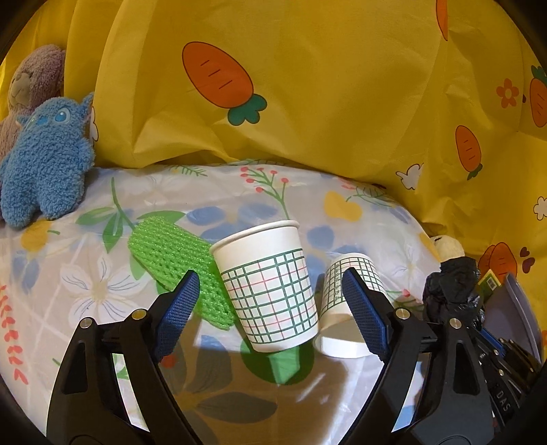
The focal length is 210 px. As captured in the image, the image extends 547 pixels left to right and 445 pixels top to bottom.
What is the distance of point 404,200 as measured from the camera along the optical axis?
0.352m

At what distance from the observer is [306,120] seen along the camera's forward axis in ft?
0.926

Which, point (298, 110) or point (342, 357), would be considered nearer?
point (342, 357)

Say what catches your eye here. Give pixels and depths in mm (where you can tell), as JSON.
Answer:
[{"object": "green foam net", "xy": [174, 264]}, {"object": "upright checked paper cup", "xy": [270, 284], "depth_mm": 115}, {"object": "purple bear", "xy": [31, 79]}, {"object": "yellow carrot curtain", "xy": [308, 86], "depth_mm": 247}, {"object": "blue plush toy", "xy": [44, 164]}]

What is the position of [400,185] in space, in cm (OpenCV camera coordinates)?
(23.0, -5.8, 31.6)

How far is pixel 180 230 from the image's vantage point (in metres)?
0.180

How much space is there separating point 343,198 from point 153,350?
302 millimetres

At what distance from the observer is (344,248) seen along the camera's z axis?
0.242 m

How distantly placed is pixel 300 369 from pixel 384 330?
101 millimetres

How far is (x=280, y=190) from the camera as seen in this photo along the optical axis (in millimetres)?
291

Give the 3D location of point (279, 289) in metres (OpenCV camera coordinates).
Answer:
(0.005, 0.041, 0.115)

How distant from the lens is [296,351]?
0.141m

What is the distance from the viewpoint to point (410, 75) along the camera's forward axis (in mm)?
172

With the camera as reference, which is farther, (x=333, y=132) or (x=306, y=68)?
(x=333, y=132)

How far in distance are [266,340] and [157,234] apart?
0.125m

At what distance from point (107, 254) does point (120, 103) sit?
0.575 ft

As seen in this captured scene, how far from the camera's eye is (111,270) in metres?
0.152
